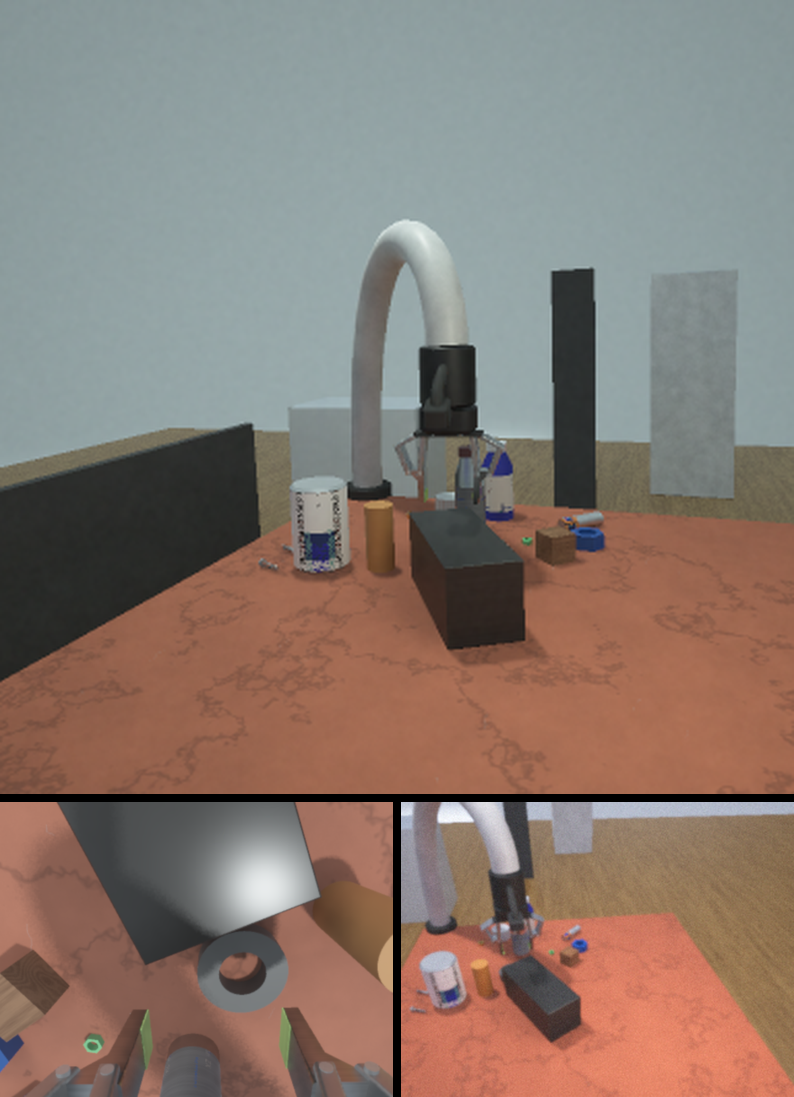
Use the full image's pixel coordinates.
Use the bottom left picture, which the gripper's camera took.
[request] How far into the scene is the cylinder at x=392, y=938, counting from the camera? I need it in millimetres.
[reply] 116 millimetres
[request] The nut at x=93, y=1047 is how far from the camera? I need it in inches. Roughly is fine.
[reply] 10 inches
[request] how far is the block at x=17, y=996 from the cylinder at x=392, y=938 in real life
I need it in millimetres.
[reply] 206 millimetres
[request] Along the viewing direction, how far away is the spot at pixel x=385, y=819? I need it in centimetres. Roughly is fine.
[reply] 17 centimetres
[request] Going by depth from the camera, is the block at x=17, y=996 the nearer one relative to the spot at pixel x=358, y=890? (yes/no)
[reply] no
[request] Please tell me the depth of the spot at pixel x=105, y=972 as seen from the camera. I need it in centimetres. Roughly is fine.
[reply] 22 centimetres
